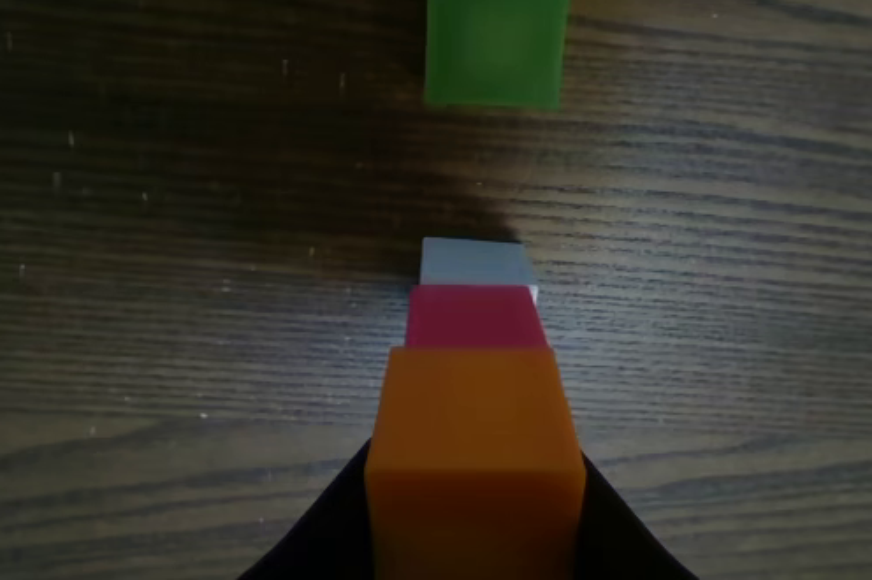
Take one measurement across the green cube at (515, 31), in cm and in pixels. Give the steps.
Real size ≈ 2.5 cm
Endpoints: (428, 28), (565, 34)
Size in pixels = √((565 - 428)² + (34 - 28)²) = 137 px
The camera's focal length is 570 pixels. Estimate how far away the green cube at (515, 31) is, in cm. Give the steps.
Distance = focal length × real size / size in pixels = 570 × 2.5 / 137 = 10.4 cm
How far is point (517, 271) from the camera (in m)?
0.130
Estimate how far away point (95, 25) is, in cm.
12.4
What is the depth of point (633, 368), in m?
0.163
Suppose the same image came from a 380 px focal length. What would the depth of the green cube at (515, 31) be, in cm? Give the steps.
Distance = focal length × real size / size in pixels = 380 × 2.5 / 137 = 6.9 cm
